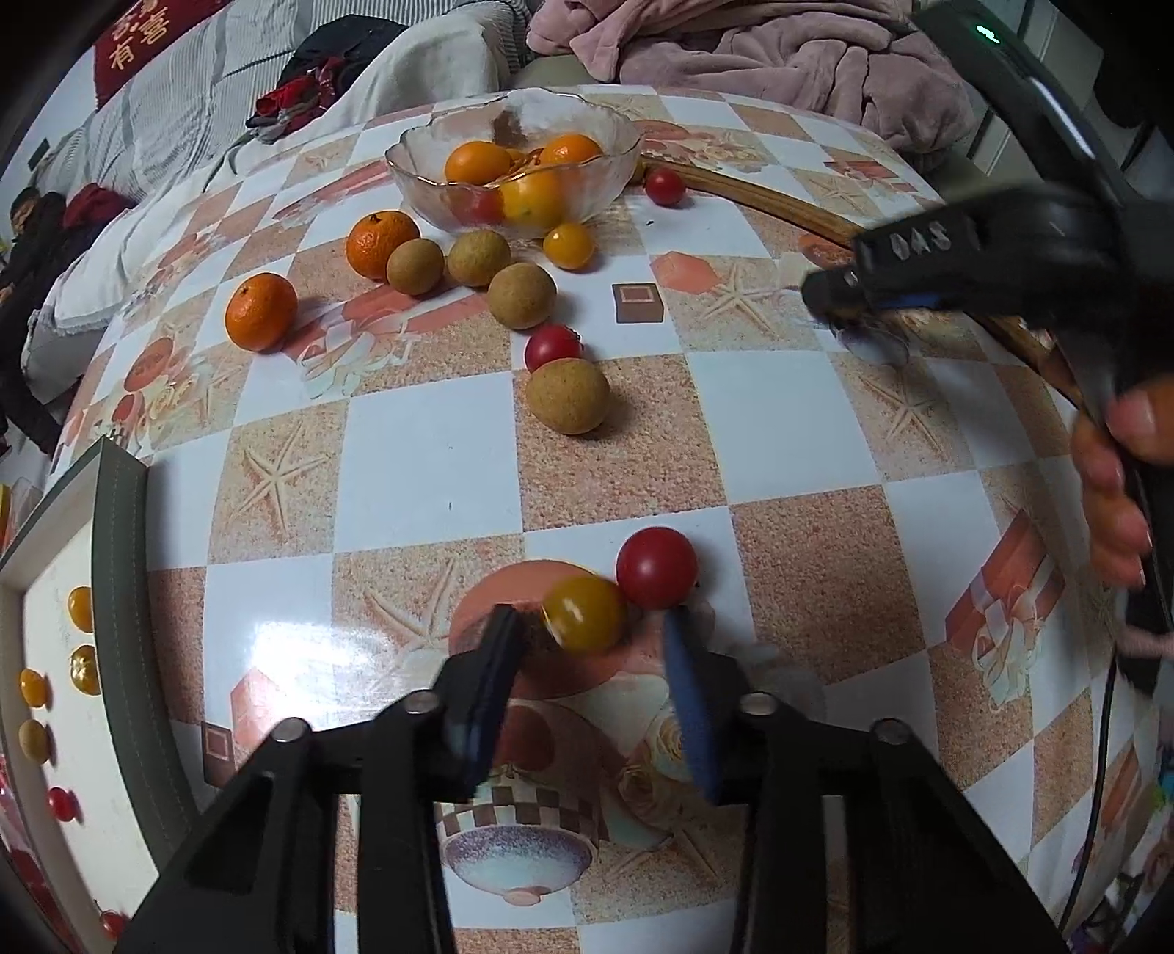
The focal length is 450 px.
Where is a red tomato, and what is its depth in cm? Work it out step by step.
Pixel: (658, 558)
Edges: (615, 568), (698, 568)
Apparent size = 698 - 615 = 83 px
Physical size ≈ 2.2 cm
Depth = focal length * physical size / apparent size = 450 * 2.2 / 83 = 11.9 cm
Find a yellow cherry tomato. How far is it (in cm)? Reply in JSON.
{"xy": [569, 243], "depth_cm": 17.0}
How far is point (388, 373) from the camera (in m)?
0.161
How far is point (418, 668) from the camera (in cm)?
12.0
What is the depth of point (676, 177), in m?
0.195
